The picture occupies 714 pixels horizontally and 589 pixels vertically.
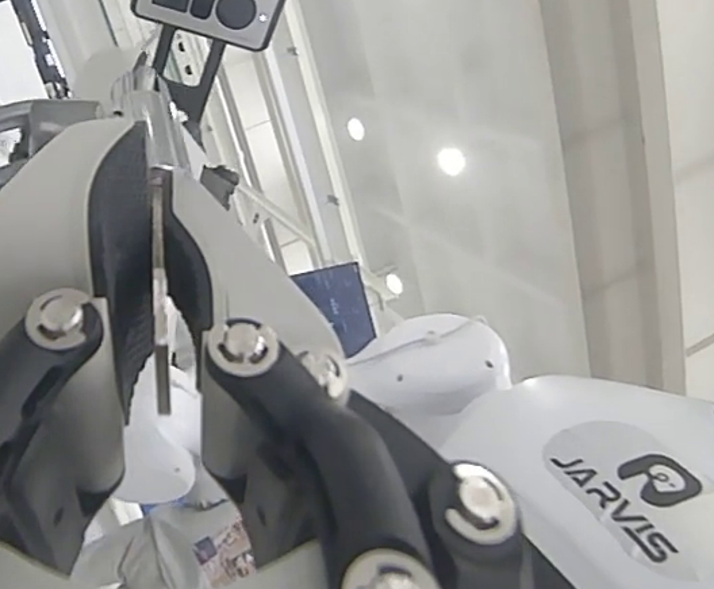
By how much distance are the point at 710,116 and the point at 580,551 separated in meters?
4.771

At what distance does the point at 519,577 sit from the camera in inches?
3.15

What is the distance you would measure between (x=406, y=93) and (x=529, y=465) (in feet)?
17.509

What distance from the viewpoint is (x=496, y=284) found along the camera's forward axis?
19.811ft

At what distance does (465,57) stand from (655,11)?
1.327 m

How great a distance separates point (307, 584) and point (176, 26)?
0.255 m

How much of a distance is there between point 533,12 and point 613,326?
2.507 m

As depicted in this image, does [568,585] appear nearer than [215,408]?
No

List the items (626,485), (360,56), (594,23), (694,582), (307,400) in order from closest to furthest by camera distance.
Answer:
(307,400) → (694,582) → (626,485) → (594,23) → (360,56)

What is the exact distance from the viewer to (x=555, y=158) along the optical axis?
513.5cm

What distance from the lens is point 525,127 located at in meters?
5.136

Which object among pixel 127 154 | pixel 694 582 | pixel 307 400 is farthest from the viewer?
pixel 694 582

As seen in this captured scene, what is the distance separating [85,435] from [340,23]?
5.799 meters

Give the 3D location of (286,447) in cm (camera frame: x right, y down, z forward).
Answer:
(-0.9, 1.8, 8.2)

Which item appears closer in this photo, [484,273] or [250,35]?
[250,35]

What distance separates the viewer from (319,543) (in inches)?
3.00

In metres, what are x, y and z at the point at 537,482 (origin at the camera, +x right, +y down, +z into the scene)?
(0.091, 0.097, 0.402)

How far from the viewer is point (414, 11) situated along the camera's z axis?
5024 millimetres

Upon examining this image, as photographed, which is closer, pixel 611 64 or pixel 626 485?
pixel 626 485

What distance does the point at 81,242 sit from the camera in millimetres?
96

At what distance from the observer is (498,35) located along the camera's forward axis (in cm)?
483.8

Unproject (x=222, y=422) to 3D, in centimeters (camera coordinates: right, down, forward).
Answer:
(-1.8, 1.7, 9.0)

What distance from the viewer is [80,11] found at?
4.909m
